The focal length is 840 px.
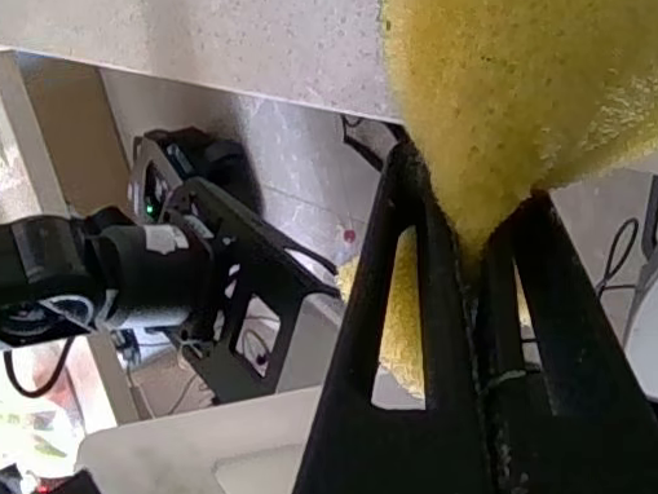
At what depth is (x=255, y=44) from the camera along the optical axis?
531 mm

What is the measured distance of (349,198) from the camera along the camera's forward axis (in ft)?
7.527

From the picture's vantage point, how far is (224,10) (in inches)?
21.69

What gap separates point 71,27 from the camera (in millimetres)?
842

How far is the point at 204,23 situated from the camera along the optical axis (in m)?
0.580

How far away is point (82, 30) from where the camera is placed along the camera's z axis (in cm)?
81.0

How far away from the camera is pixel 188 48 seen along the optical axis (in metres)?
0.622

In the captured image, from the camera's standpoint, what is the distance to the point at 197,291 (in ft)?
2.375

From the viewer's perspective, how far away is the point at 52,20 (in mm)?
883
